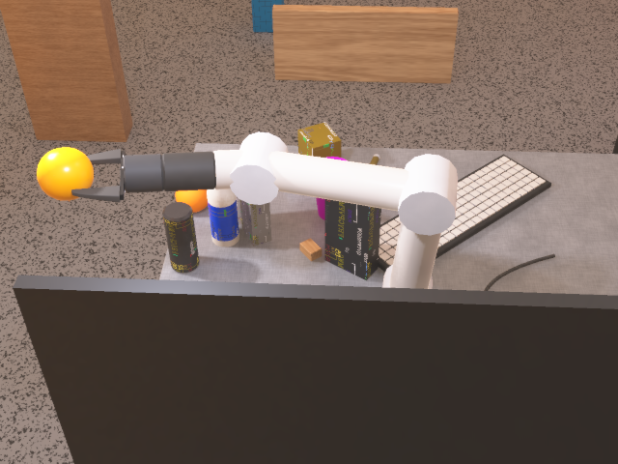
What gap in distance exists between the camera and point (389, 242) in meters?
1.596

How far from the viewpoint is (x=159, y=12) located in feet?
13.213

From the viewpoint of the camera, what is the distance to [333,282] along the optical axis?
5.057ft

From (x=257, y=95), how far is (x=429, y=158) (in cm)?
236.3

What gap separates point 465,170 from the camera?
5.859 feet

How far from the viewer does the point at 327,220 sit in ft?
4.968

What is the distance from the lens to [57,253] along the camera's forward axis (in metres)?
2.774

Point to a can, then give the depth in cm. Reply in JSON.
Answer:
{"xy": [181, 237], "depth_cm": 150.1}

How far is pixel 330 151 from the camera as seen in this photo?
1.732 m

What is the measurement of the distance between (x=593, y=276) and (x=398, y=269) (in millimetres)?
478

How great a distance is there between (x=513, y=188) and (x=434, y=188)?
24.68 inches

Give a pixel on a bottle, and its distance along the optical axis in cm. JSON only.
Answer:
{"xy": [223, 217], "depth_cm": 156.5}

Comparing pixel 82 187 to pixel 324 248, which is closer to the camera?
pixel 82 187

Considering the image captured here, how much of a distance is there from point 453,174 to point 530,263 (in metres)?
0.456

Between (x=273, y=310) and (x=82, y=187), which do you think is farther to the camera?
(x=82, y=187)

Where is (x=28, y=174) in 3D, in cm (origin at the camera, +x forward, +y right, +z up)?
(309.3, -103.1, 21.1)

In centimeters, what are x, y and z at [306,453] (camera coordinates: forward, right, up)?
(108.4, -0.3, -28.5)

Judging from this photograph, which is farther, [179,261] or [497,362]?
[179,261]

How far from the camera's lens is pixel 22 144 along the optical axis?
3.234 metres
